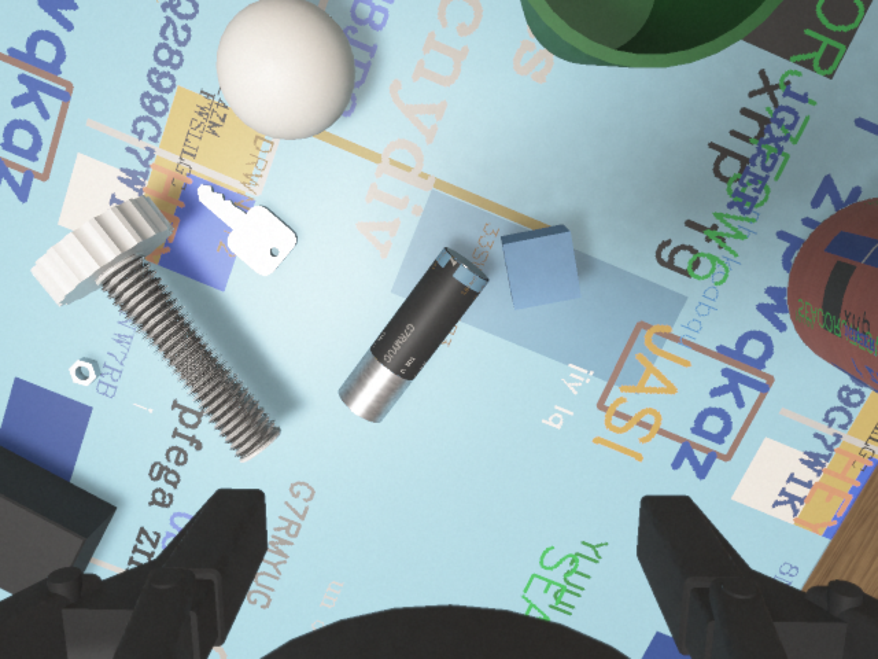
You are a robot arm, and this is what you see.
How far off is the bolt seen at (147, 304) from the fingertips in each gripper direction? 10.9 centimetres left, 1.5 centimetres up, 13.2 centimetres forward
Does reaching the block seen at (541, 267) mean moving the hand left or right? right
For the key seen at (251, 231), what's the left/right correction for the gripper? 7.7 centimetres left
